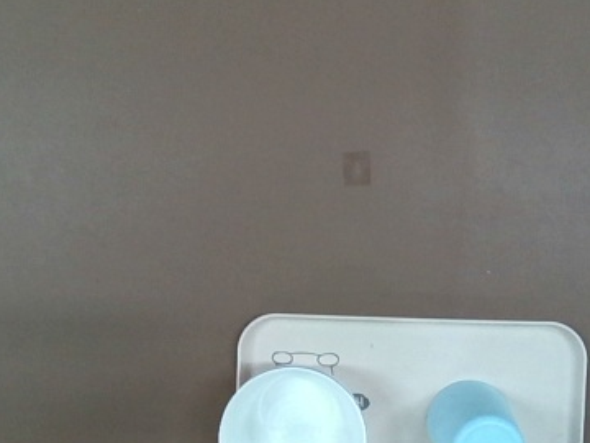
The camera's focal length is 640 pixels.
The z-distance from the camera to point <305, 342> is 56 cm.
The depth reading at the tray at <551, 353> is 54 cm.
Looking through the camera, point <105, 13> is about 58 cm away.
